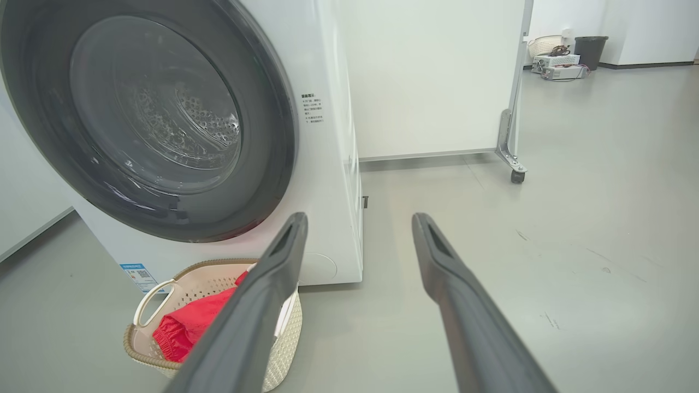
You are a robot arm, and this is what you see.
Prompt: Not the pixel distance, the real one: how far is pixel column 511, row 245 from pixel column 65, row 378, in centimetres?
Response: 106.9 centimetres

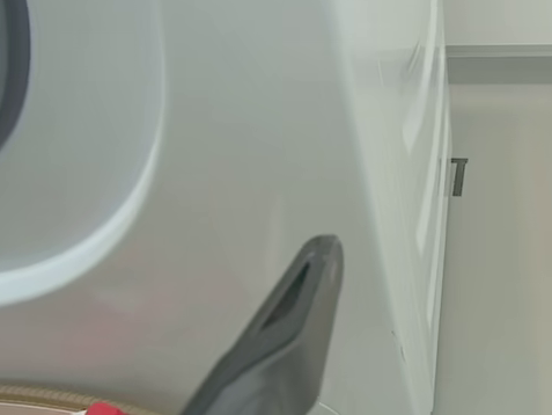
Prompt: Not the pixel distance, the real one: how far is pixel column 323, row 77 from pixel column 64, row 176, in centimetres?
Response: 15.8 centimetres

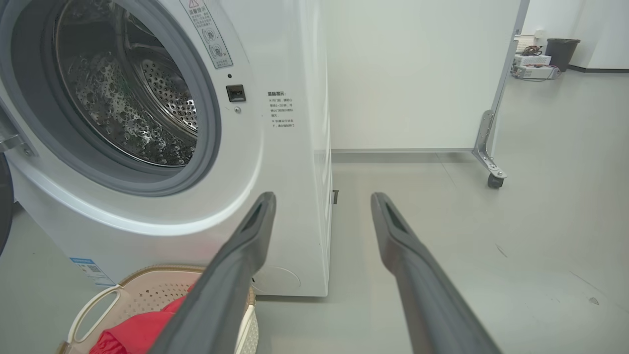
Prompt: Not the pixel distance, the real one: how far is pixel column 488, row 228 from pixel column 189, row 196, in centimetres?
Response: 75.9 centimetres

